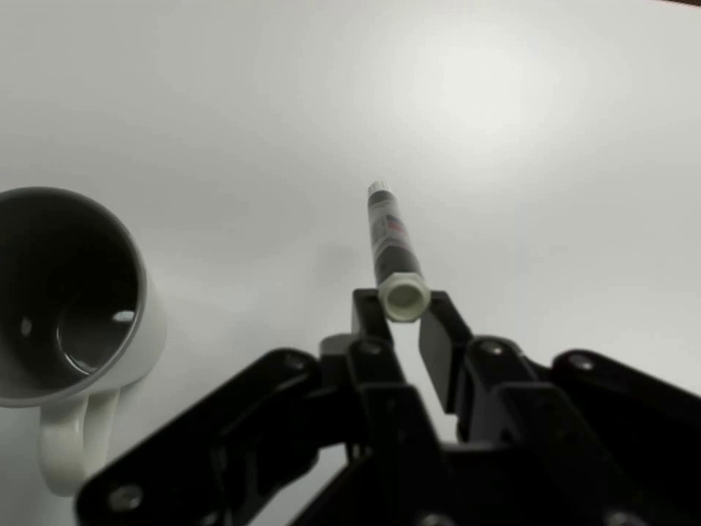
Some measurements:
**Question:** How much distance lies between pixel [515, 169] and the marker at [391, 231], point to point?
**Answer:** 22.8 centimetres.

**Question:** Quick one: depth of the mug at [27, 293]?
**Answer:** 26.2 centimetres.

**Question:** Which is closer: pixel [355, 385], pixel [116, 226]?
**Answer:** Pixel [355, 385].

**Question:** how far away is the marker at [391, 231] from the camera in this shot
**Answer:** 20.6 centimetres.

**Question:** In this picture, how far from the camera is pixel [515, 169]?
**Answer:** 40.2 centimetres.

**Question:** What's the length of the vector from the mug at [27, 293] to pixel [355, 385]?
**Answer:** 22.5 centimetres.

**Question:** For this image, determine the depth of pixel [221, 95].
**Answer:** 36.8 centimetres.

